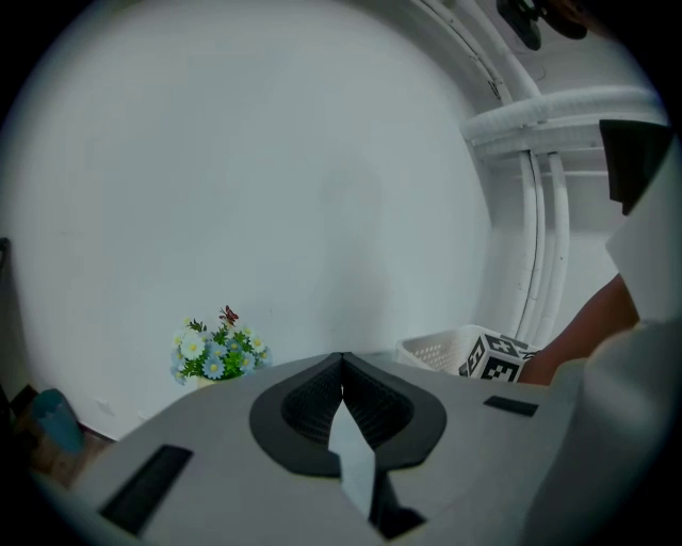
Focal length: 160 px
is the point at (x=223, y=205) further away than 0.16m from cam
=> yes
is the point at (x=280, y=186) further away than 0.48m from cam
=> no
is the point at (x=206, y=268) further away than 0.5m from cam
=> no
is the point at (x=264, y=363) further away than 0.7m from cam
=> no
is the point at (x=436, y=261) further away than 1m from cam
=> no
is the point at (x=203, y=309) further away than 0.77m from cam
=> no
